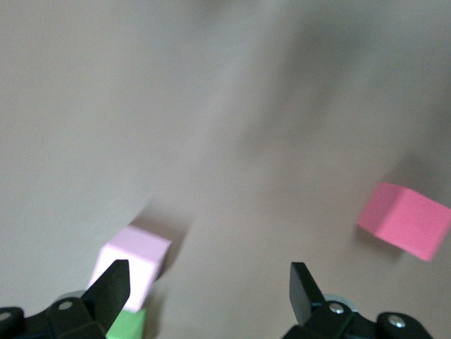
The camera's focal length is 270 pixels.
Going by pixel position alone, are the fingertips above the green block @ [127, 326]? yes
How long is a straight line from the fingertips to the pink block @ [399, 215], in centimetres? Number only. 23.1
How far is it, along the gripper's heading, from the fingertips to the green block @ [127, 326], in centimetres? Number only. 15.0
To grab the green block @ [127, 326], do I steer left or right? left
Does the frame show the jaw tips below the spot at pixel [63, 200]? yes
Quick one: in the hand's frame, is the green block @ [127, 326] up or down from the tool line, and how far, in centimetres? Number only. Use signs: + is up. -13.7
